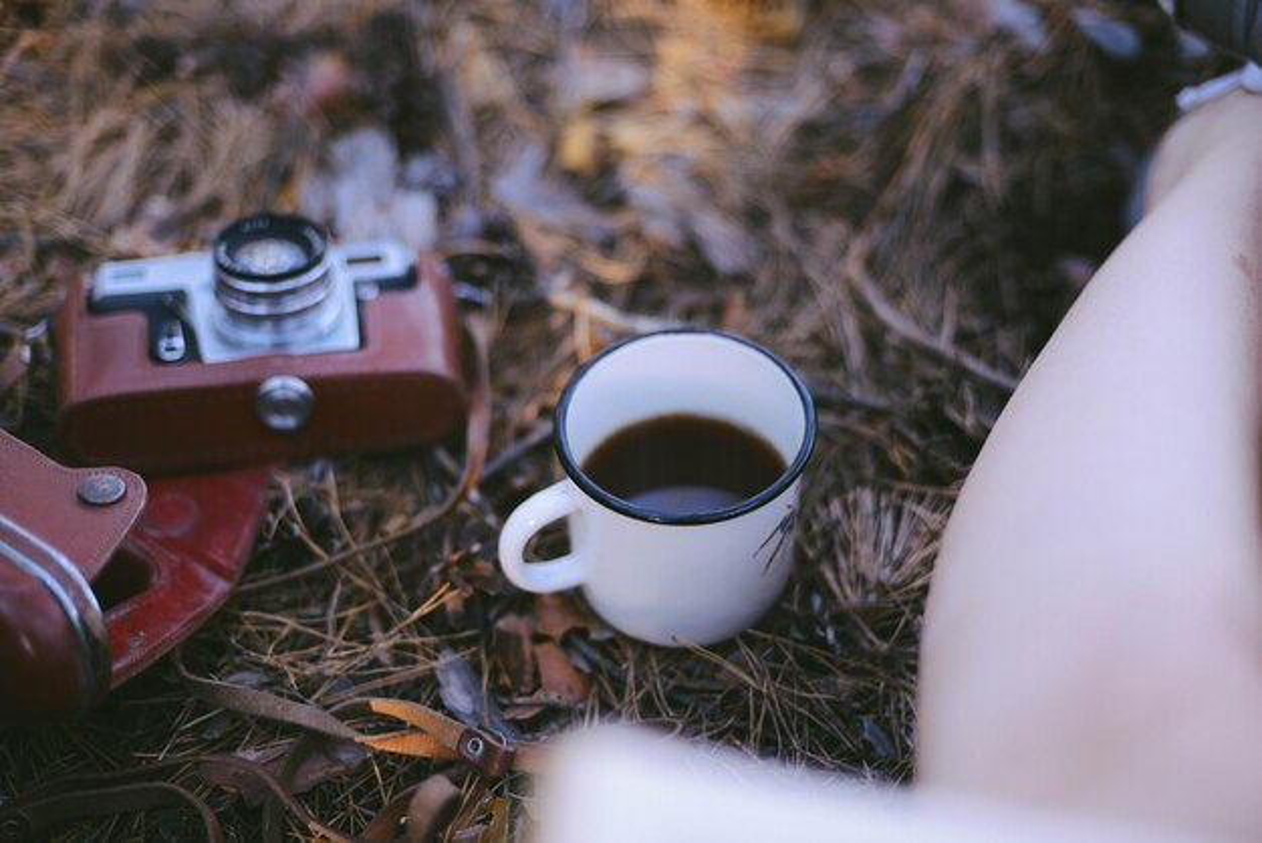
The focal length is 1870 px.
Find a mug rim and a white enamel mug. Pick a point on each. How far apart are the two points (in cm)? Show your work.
Mug rim: pixel (698, 515), depth ≈ 58.0 cm
White enamel mug: pixel (654, 543), depth ≈ 59.2 cm
Offset across the image ≈ 1.7 cm
Depth offset = 59.2 - 58.0 = 1.2 cm
Distance = √(offset across the image² + depth offset²) = √(1.7² + 1.2²) = 2.1 cm
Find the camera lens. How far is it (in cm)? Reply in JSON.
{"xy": [273, 281], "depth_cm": 65.1}
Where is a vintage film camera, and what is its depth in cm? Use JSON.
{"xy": [257, 351], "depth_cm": 66.8}
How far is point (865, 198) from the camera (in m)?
0.809
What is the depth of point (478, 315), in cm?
74.9
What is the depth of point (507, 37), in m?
0.883
